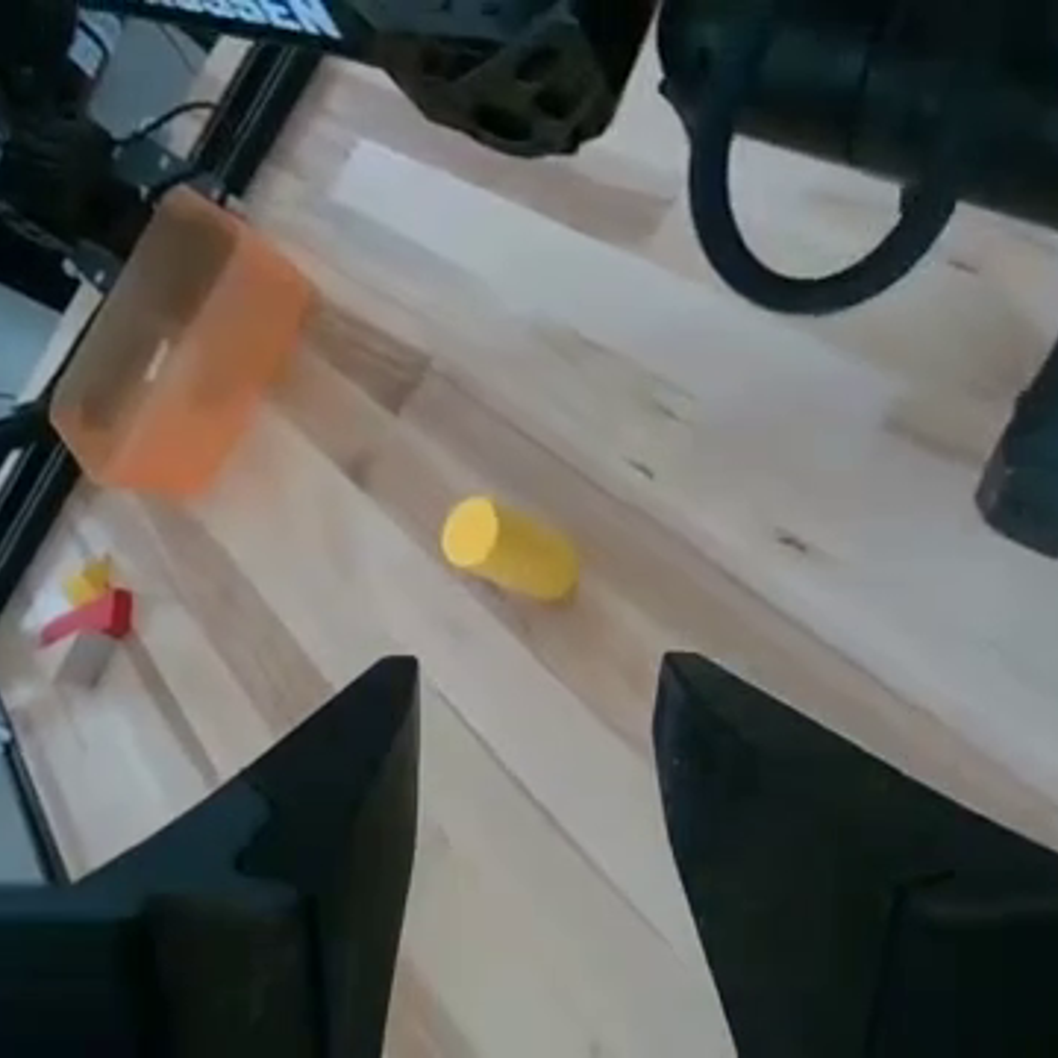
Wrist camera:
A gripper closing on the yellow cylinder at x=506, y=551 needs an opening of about 33 mm.
